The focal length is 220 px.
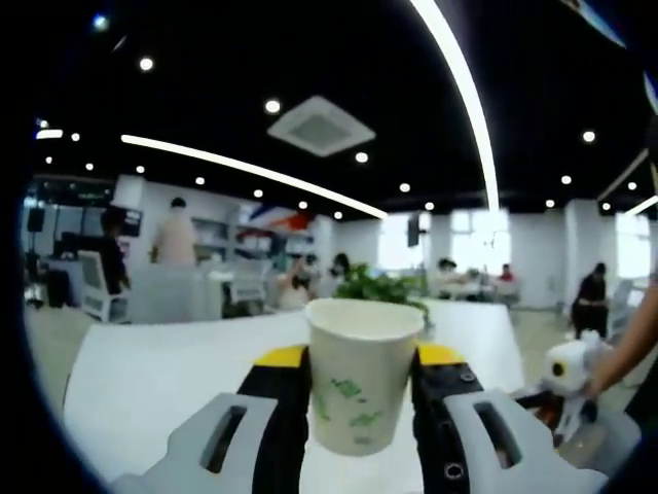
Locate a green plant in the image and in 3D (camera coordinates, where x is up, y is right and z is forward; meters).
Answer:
(375, 283), at (-0.113, 0.091, 0.798)

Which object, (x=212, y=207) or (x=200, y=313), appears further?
(x=212, y=207)

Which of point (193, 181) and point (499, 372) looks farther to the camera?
point (193, 181)

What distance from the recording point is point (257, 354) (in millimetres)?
628

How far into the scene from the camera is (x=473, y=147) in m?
2.730

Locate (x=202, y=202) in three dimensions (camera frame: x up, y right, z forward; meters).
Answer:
(1.162, -3.424, 4.090)

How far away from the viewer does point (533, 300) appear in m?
3.738

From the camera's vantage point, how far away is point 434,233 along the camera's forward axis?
5528mm

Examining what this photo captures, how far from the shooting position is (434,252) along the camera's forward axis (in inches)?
214.33

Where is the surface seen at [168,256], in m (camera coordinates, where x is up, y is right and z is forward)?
(-0.038, -1.792, 1.589)

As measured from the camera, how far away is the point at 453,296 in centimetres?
323.1

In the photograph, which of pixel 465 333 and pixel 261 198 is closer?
pixel 465 333

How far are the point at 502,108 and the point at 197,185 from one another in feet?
19.117

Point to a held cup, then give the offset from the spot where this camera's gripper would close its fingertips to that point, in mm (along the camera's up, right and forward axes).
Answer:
(360, 376), offset (0, 6, -45)

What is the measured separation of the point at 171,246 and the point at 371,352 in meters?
2.349

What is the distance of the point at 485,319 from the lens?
1132mm

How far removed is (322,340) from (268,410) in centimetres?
3.7

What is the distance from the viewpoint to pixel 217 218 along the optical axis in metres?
4.382

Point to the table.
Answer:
[154, 381]
